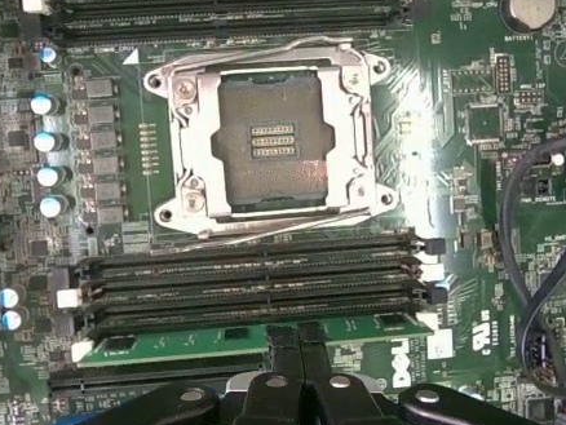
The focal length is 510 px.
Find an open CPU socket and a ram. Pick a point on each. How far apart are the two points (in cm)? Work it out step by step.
Open CPU socket: at (274, 138), depth ≈ 21.6 cm
Ram: at (215, 340), depth ≈ 20.4 cm
Offset across the image ≈ 8.5 cm
Depth offset = 21.6 − 20.4 = 1.2 cm
Distance = √(offset across the image² + depth offset²) = √(8.5² + 1.2²) = 8.6 cm
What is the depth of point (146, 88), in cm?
21.4
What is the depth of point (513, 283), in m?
0.222
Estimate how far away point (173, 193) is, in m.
0.217
